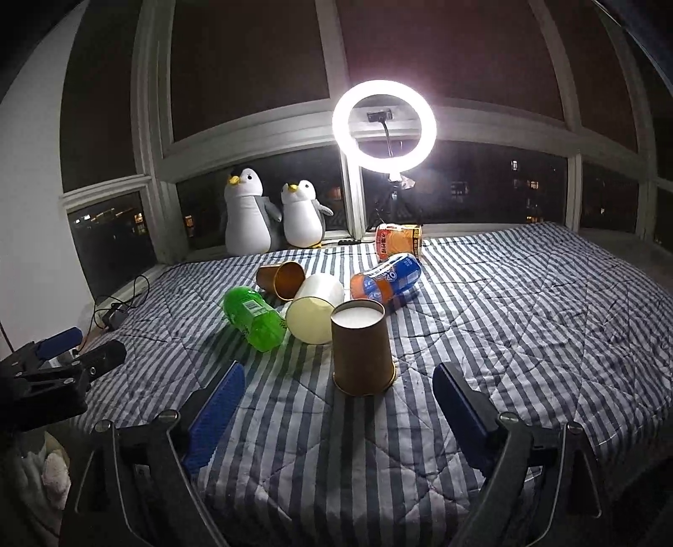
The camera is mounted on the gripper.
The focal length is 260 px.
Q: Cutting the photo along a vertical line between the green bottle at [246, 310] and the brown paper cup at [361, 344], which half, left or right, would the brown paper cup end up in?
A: right
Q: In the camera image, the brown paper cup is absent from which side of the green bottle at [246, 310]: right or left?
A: left
